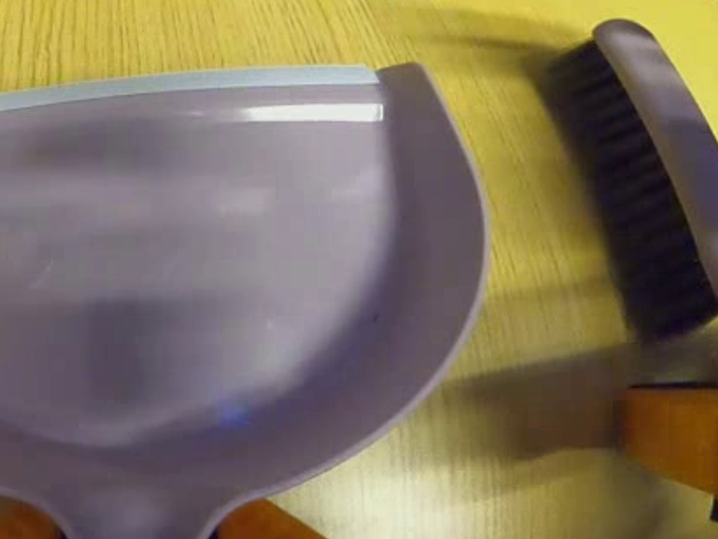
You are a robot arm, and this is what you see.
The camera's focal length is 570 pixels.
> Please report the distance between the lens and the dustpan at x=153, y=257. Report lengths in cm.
About 14.9cm from the camera.
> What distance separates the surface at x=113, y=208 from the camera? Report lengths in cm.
Looks like 14.8cm.
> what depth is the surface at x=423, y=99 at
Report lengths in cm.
16.7cm.
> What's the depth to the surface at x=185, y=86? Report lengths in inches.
The camera is 6.0in from the surface at x=185, y=86.
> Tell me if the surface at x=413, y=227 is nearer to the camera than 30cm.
Yep.
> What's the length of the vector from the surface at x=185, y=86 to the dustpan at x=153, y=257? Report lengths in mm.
Roughly 59mm.
